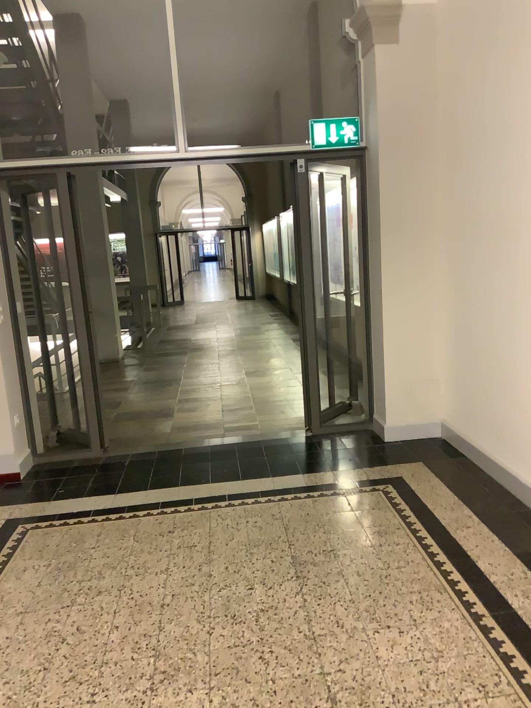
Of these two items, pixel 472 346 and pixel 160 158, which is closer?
pixel 472 346

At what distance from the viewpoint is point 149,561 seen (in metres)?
2.88

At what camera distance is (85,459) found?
4387 millimetres

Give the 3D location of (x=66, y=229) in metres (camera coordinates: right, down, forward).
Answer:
(-1.42, -0.84, 4.22)

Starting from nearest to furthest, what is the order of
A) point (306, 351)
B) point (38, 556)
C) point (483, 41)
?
point (38, 556), point (483, 41), point (306, 351)

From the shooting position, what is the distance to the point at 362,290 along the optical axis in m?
4.73

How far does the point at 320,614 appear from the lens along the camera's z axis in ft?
7.81

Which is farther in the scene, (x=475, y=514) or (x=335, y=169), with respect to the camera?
(x=335, y=169)

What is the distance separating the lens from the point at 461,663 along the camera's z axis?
2057 mm

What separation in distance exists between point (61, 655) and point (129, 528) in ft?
3.32

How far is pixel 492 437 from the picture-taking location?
3.54m

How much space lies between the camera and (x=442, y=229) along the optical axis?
411 cm

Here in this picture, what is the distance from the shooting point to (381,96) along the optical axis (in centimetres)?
410

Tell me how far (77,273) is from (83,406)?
1157 mm

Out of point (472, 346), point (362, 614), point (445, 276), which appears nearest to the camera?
point (362, 614)

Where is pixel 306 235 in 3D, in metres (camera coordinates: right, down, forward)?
(0.33, -0.85, 4.50)

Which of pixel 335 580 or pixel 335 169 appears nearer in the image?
pixel 335 580

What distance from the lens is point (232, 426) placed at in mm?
4902

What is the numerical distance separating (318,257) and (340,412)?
4.36ft

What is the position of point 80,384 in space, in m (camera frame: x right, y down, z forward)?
(-1.51, 0.31, 4.81)

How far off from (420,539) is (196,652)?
1.27m

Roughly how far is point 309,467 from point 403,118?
8.16 feet

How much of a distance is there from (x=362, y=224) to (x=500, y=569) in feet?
8.95
